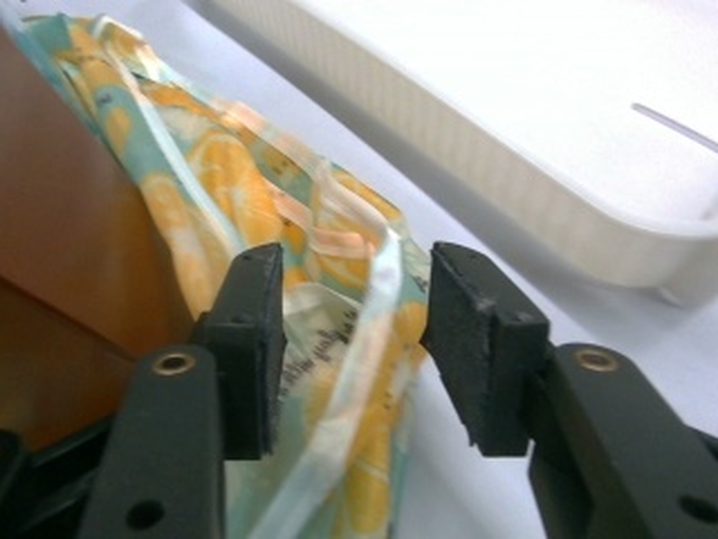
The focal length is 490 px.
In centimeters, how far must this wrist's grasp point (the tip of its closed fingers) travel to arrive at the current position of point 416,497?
6.4

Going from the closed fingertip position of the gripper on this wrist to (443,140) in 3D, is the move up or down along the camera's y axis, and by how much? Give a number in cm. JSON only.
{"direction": "up", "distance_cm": 5.2}

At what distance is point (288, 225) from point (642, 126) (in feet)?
0.450

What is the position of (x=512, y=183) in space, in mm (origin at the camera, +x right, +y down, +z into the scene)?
(48, -27, 156)

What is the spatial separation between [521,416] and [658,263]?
0.084 meters

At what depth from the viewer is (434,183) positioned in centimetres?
19.1

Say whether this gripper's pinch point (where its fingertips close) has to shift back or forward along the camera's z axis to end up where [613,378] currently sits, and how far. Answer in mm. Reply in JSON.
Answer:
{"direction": "back", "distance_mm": 45}

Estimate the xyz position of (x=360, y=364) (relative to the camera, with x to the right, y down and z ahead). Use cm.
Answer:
(0.0, 2.0, 10.4)

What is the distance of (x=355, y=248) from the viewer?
4.60 inches

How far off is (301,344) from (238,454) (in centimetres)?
4.3

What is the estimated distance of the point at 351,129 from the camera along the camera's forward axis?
21.3cm

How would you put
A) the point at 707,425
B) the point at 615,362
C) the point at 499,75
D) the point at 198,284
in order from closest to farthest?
the point at 615,362 → the point at 198,284 → the point at 707,425 → the point at 499,75

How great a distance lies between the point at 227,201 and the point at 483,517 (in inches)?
4.37

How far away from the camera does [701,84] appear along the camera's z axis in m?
0.188

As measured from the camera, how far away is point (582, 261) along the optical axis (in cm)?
15.3

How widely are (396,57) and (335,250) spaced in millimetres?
146

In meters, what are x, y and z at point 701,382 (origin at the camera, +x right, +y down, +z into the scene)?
(0.094, 0.031, 0.140)

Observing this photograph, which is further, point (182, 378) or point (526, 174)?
point (526, 174)

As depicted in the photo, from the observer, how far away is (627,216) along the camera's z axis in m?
0.128

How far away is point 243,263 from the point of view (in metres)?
0.092

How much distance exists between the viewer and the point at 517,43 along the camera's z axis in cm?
21.7

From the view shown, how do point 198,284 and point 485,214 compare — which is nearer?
point 198,284

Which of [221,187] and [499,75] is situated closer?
[221,187]

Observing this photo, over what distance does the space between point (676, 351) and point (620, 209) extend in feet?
0.159

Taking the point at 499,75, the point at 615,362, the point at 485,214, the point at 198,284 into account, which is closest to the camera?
the point at 615,362

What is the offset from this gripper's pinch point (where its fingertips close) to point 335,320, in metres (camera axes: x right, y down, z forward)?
(-0.008, 0.006, 0.008)

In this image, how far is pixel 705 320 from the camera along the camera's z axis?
14.9 cm
